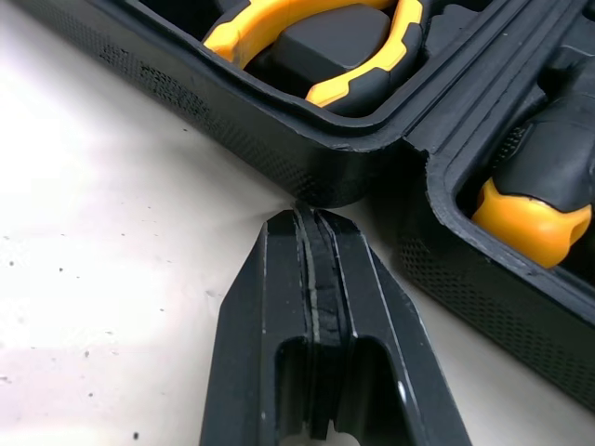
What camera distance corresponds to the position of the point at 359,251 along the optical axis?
7.0 centimetres

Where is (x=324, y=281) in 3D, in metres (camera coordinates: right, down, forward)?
(0.005, 0.010, 0.063)

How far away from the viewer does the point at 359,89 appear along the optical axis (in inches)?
3.59

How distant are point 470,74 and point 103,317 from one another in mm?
112

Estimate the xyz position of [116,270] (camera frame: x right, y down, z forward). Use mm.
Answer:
(-46, 12, 91)

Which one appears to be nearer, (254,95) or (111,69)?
(254,95)

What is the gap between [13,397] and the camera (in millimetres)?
75

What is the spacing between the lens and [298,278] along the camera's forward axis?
63 mm

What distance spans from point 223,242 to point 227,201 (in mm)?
13

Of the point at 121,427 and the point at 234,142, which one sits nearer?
the point at 121,427

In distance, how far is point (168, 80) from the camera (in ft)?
0.355

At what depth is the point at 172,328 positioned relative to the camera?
3.35 inches

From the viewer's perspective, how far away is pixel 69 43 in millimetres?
136

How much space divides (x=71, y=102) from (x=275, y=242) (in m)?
0.093

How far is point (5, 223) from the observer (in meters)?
0.095

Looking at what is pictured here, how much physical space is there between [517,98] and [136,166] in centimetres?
10.6

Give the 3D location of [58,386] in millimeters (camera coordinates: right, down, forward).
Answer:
(-51, 35, 77)

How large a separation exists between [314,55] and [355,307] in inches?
2.86

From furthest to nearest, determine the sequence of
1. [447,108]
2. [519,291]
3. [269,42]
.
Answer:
[269,42] → [447,108] → [519,291]

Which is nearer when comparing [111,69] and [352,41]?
[352,41]

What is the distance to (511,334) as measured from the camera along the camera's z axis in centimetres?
8.0

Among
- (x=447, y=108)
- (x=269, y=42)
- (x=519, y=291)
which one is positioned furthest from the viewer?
(x=269, y=42)

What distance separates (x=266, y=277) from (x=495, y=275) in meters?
0.043
